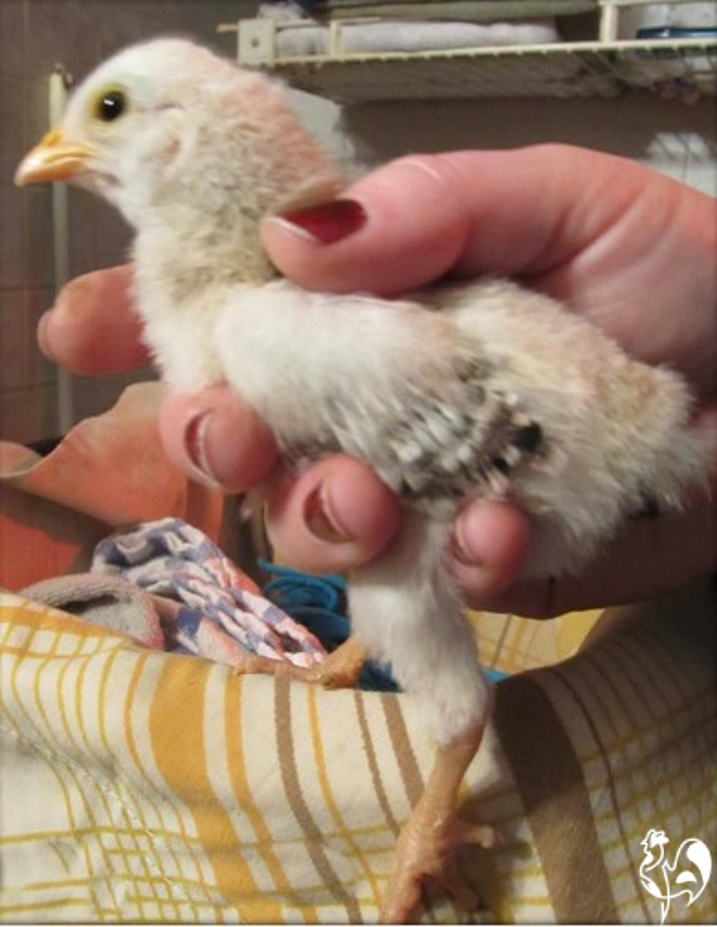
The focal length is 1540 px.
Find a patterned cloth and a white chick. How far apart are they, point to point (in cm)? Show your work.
Patterned cloth: at (204, 596), depth ≈ 47.9 cm
White chick: at (369, 376), depth ≈ 25.5 cm
Offset across the image ≈ 7.5 cm
Depth offset = 47.9 - 25.5 = 22.4 cm
Straight-line distance = √(offset across the image² + depth offset²) = √(7.5² + 22.4²) = 23.6 cm
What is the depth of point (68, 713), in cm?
33.2
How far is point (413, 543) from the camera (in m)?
0.270
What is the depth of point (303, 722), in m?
0.309
